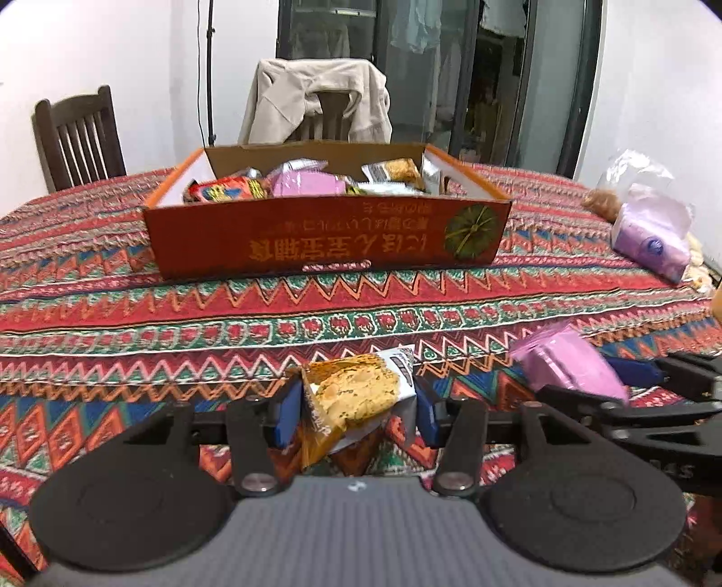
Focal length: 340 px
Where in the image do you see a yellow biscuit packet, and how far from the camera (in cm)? x=356, y=397, 12.9 centimetres
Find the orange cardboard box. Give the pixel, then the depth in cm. x=325, y=235, 27.0 centimetres
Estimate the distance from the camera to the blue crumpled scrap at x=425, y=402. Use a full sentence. I don't see a blue crumpled scrap.
